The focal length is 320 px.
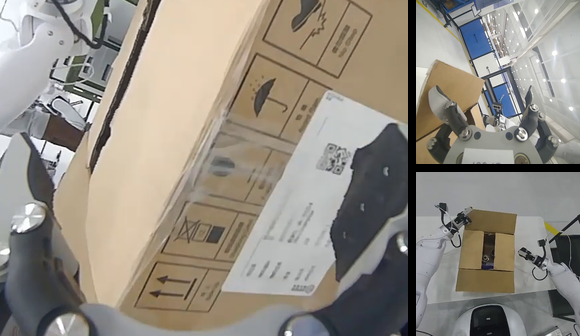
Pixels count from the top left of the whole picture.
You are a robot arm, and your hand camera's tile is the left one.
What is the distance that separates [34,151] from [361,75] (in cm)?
13.9

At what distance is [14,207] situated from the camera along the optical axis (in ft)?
0.293

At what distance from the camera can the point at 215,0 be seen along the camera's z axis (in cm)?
14.4

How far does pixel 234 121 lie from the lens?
132 millimetres

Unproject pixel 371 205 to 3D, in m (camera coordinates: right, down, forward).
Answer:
(0.044, 0.010, 0.085)

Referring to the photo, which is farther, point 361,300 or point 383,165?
point 383,165

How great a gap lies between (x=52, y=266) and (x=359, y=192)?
0.271 feet

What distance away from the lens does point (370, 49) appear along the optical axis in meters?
0.136

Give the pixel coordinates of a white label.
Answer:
(301, 207)

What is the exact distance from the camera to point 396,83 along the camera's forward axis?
0.149 m

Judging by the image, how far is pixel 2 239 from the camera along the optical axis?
0.083m

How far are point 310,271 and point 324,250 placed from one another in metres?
0.015

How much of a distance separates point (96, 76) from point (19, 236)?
2203 mm

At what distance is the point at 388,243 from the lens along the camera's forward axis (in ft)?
0.237

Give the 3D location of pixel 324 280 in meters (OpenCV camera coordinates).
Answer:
(0.071, 0.067, 0.198)

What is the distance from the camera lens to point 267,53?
122mm
